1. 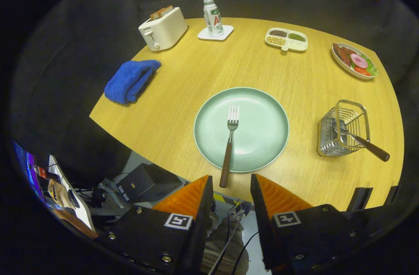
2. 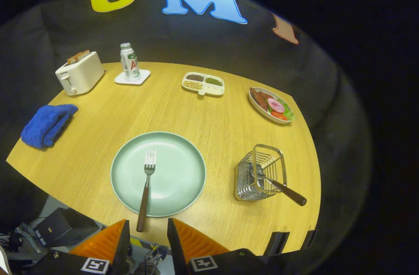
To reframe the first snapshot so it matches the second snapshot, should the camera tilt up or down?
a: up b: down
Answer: a: up
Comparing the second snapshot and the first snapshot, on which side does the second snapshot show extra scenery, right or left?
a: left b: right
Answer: b: right
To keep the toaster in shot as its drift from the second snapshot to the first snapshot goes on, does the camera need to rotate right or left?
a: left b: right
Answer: b: right
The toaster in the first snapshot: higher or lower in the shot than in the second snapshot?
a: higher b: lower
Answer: a: higher
